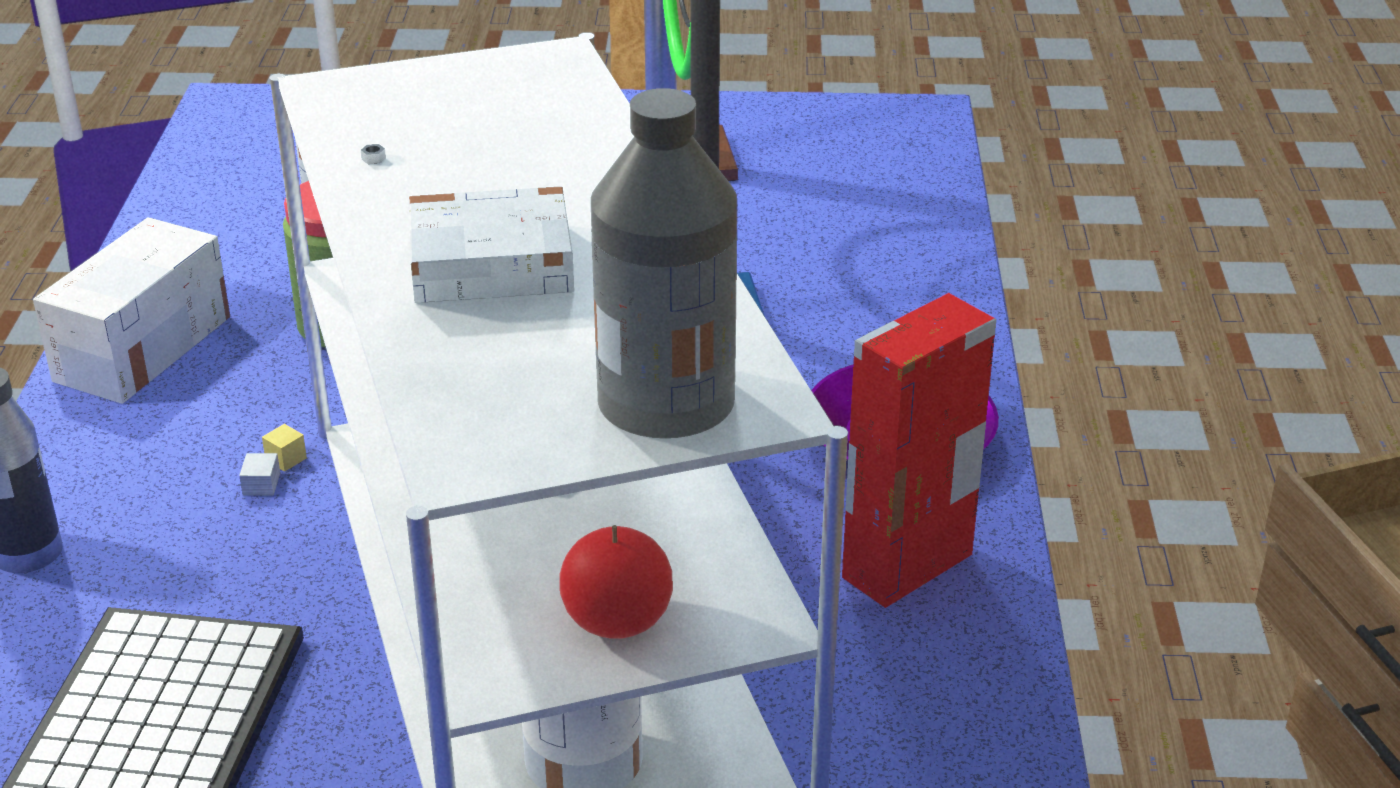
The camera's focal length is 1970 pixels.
Question: Could you check if the block at (259, 474) is closer to the camera than 10 ft? Return a boolean.
Answer: True

Question: how far the block at (259, 474) from the surface at (517, 307)
Answer: 1.3 ft.

Question: What distance is the surface at (982, 504) from the camera at?
Answer: 4.5 ft.

